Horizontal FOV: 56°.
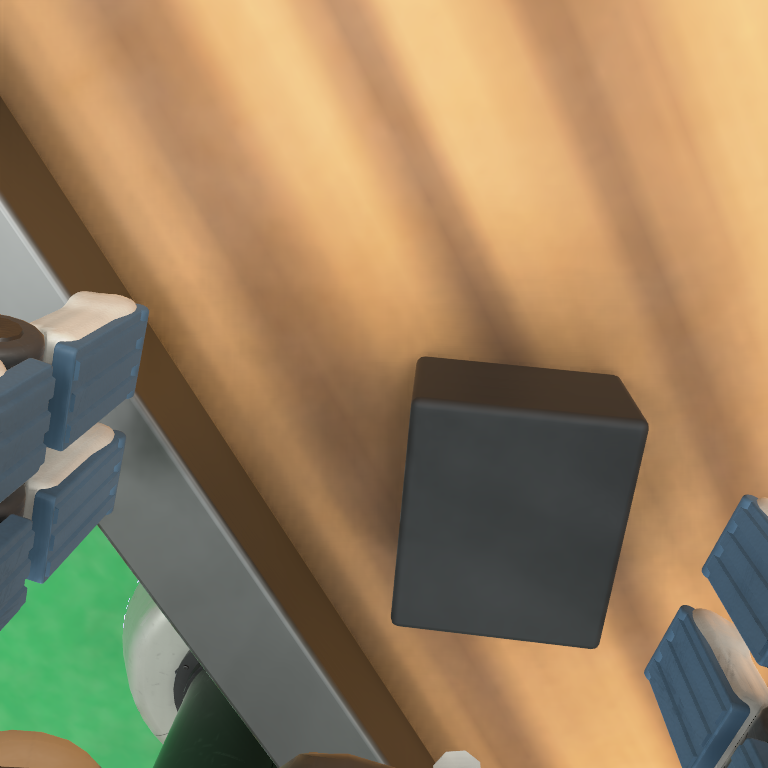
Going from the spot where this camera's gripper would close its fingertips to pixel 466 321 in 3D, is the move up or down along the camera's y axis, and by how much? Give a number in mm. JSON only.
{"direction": "up", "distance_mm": 39}

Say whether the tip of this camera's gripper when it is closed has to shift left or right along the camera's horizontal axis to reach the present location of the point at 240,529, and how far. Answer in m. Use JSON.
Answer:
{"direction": "left", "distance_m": 0.042}

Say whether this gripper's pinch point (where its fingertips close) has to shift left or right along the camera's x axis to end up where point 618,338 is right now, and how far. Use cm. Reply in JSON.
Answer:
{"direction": "right", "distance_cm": 5.0}

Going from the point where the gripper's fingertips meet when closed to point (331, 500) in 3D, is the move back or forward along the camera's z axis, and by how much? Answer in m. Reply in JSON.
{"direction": "forward", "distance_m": 0.048}

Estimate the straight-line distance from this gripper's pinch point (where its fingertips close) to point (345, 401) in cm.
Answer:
4.4

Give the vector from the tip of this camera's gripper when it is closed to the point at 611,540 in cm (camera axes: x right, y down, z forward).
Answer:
(4.4, 1.1, 1.0)

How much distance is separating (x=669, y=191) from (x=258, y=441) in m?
0.117

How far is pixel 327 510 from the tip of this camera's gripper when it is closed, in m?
0.054

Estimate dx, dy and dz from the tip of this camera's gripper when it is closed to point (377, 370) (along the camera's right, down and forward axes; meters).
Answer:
(-0.008, -0.027, 0.033)

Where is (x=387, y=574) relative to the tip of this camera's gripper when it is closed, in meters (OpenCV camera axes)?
(-0.005, 0.030, 0.055)

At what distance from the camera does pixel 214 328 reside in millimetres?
180

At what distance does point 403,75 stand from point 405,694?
17.3cm

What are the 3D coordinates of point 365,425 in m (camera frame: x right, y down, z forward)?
(-0.005, 0.011, 0.186)

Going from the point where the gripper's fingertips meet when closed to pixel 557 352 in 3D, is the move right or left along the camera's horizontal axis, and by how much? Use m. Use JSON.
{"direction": "right", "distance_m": 0.036}

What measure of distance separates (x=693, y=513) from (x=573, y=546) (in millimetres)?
48

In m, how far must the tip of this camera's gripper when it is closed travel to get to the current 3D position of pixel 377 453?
0.042

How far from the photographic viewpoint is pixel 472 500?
0.517ft

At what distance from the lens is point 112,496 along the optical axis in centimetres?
14.9

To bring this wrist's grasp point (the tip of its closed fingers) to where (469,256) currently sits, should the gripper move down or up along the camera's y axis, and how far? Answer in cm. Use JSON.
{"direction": "up", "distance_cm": 5.4}

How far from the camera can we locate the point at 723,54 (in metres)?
0.149
